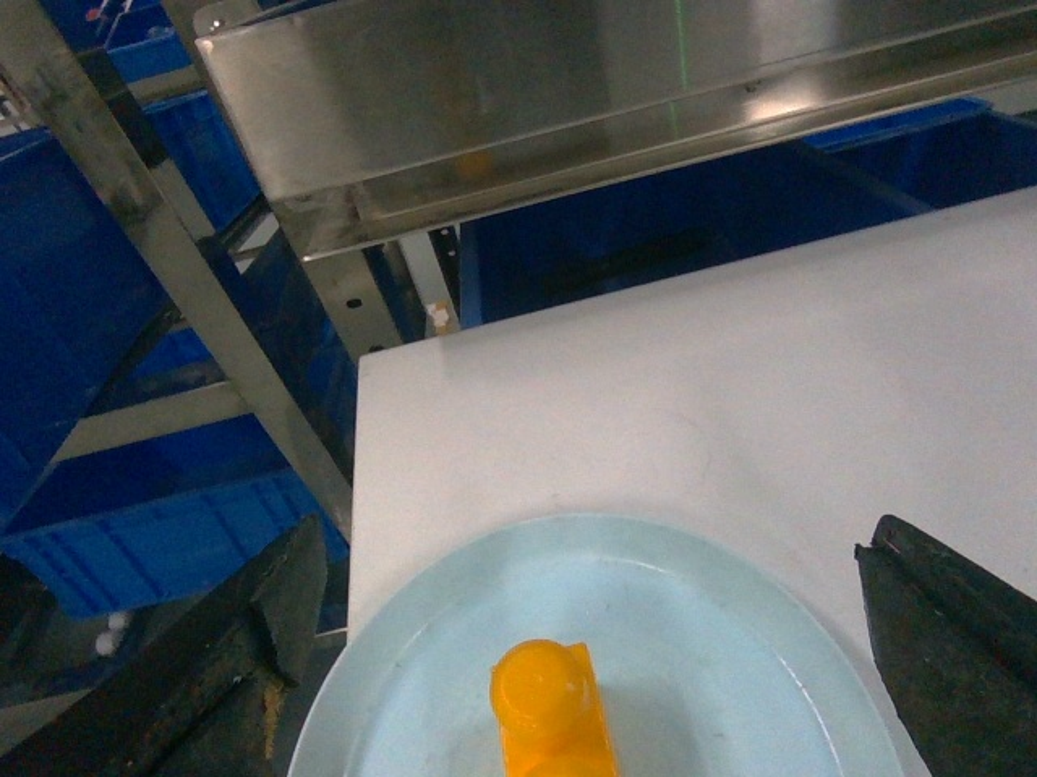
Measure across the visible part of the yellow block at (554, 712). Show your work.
Actual size ≈ 2.9 cm
Endpoints: (498, 724), (602, 703)
Size in pixels = √((602 − 498)² + (724 − 703)²) = 106 px
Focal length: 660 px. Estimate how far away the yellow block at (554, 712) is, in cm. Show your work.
Depth = focal length × actual size / size in pixels = 660 × 2.9 / 106 = 18.1 cm
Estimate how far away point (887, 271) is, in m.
0.357
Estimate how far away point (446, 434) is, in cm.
32.9
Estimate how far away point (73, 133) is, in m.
0.360
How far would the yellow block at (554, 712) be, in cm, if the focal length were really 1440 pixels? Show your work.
Depth = focal length × actual size / size in pixels = 1440 × 2.9 / 106 = 39.4 cm
